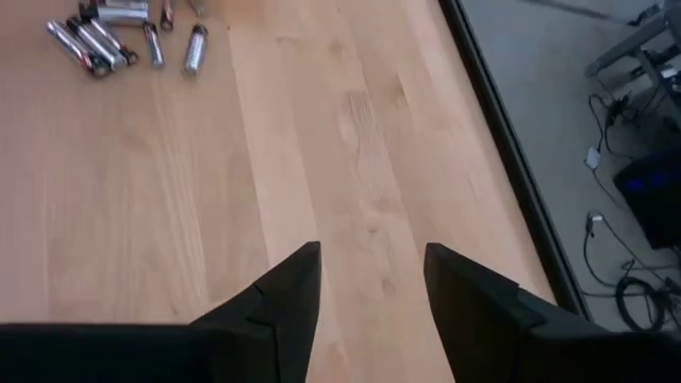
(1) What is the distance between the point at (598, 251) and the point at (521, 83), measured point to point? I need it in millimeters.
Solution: 1052
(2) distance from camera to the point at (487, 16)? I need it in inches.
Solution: 87
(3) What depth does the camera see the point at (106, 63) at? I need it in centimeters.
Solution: 27
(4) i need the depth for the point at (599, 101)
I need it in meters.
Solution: 2.36
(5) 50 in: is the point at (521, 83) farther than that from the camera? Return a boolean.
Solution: True
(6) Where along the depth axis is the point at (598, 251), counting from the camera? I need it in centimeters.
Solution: 179
